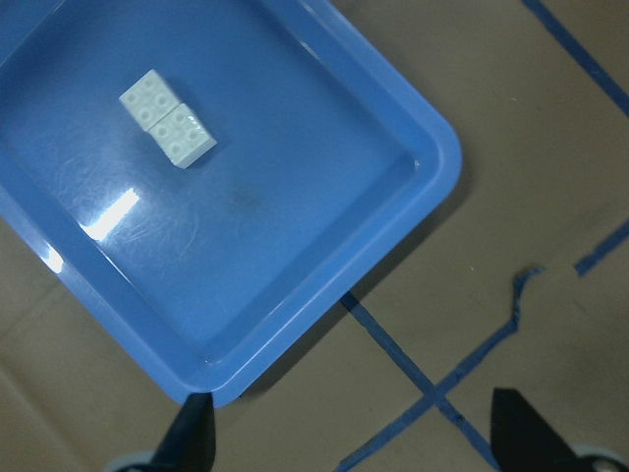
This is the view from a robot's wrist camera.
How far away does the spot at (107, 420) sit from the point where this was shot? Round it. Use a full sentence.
The z-distance from the camera to the spot at (107, 420) is 35 cm.
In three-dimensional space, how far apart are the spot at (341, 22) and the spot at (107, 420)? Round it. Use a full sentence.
From the spot at (341, 22) to the spot at (107, 420) it is 34 cm.
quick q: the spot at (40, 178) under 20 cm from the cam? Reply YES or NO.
NO
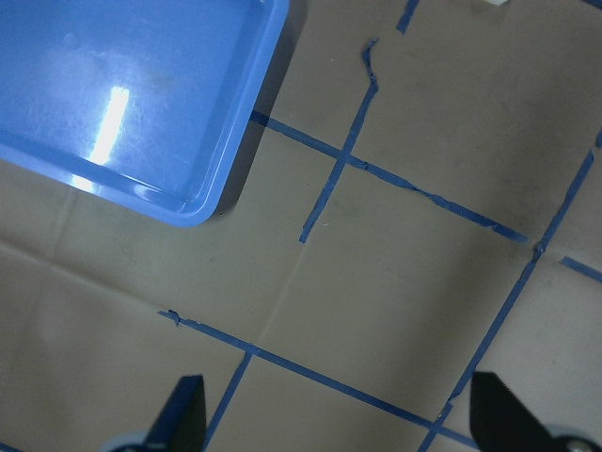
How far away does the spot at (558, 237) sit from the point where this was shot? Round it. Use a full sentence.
The z-distance from the camera to the spot at (558, 237) is 47 cm.
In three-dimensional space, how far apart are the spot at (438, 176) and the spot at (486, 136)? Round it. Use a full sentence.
From the spot at (438, 176) to the spot at (486, 136) it is 6 cm.
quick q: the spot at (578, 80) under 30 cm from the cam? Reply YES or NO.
NO
